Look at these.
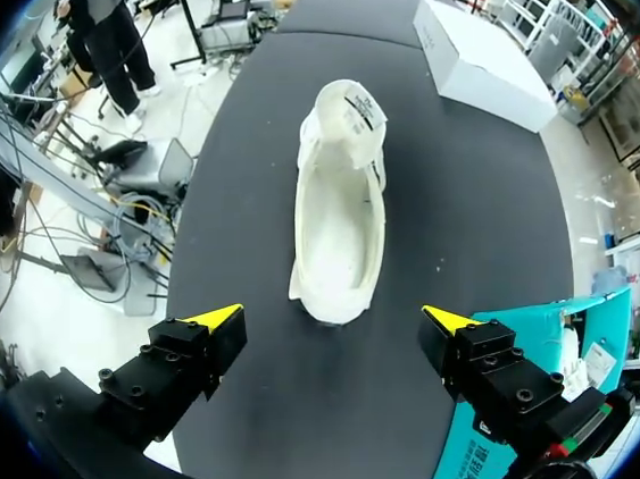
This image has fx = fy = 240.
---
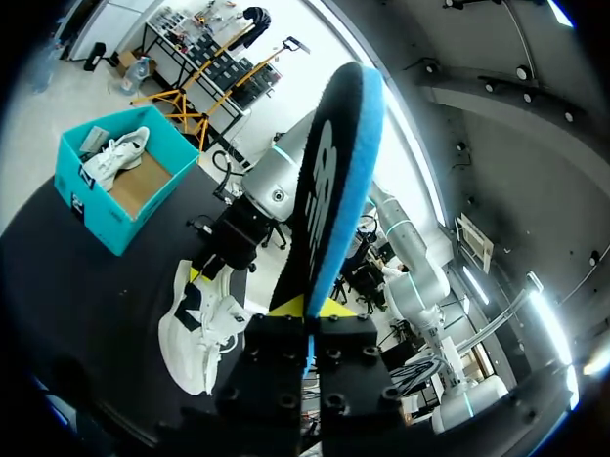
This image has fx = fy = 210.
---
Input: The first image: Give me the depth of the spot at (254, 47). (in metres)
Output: 1.348 m
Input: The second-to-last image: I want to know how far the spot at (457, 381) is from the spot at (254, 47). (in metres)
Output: 2.057 m
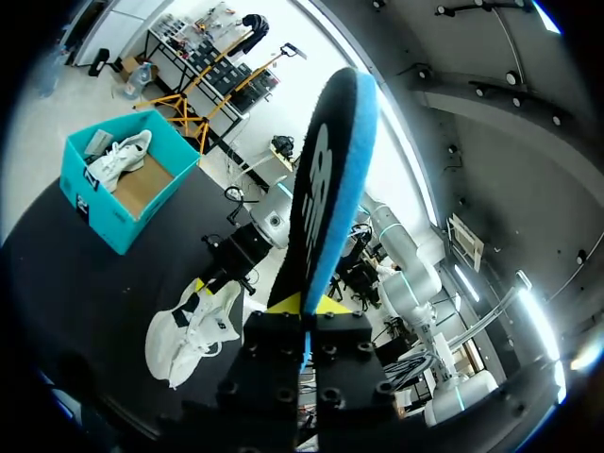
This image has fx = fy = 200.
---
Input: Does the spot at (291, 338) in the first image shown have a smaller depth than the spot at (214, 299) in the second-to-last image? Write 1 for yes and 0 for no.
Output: 1
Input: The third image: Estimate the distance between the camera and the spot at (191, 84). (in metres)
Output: 2.148 m
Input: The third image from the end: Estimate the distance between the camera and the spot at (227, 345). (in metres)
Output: 0.091 m
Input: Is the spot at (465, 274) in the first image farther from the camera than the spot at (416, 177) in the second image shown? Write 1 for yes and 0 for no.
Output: 0
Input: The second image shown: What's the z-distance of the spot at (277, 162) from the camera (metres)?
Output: 0.275 m
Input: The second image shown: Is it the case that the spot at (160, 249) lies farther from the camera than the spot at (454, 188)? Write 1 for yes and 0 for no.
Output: 0
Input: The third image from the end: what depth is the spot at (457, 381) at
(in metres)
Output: 0.063 m
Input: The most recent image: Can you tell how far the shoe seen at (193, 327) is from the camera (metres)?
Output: 0.281 m
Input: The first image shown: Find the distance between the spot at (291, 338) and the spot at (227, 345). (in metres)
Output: 0.185 m
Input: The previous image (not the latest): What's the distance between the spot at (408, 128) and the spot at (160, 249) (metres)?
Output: 3.557 m
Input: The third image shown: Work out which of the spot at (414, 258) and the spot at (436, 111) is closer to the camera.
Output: the spot at (414, 258)
